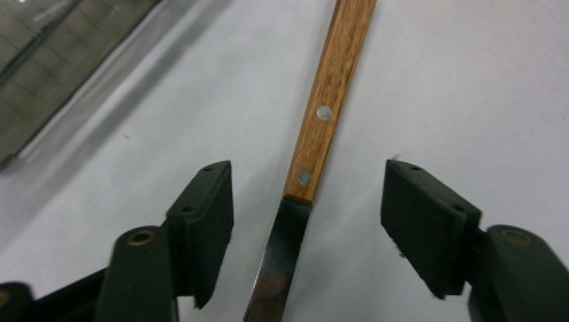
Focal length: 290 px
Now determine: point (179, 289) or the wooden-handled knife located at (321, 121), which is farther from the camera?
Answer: wooden-handled knife located at (321, 121)
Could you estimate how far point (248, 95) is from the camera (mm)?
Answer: 130
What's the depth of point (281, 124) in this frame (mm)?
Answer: 129
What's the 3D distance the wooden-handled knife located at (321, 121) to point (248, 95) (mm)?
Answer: 35
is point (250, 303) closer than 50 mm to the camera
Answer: Nope
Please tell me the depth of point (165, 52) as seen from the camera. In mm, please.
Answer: 133
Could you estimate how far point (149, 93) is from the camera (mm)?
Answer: 131
